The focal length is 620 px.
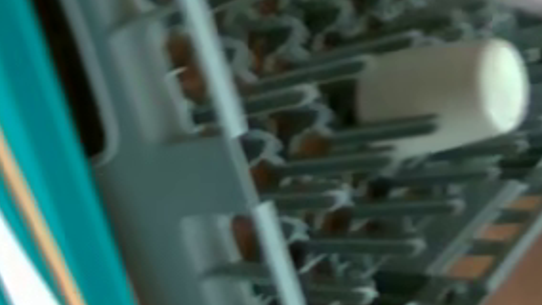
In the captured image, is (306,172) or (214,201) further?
(306,172)

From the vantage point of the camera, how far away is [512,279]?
64.3 cm

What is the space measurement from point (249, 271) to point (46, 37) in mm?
147

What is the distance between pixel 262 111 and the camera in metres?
0.306

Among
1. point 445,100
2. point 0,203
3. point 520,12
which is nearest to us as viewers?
point 0,203

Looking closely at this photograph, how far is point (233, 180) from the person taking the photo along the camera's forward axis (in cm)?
24.8

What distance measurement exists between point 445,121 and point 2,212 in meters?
0.250

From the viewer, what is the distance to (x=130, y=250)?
1.004ft

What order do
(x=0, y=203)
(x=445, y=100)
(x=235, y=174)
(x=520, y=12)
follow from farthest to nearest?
(x=520, y=12)
(x=445, y=100)
(x=0, y=203)
(x=235, y=174)

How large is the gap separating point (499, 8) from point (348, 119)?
262 mm

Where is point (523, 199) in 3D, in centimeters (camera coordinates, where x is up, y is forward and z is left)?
(-3.8, 50.0, -20.2)

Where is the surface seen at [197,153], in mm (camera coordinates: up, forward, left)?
(-1, 255, 30)

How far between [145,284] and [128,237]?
28mm

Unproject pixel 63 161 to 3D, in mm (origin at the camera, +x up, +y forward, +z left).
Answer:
(-4, 284, 96)

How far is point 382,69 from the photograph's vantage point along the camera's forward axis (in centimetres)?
40.1

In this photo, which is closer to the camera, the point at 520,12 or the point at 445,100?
the point at 445,100

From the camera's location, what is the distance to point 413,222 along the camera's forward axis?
1.589 ft

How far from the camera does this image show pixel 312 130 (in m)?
0.390

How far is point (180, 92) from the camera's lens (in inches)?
10.43

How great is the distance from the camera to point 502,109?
371mm

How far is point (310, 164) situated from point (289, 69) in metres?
0.066

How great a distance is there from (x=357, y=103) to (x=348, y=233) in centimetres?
8.7

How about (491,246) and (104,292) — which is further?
(491,246)
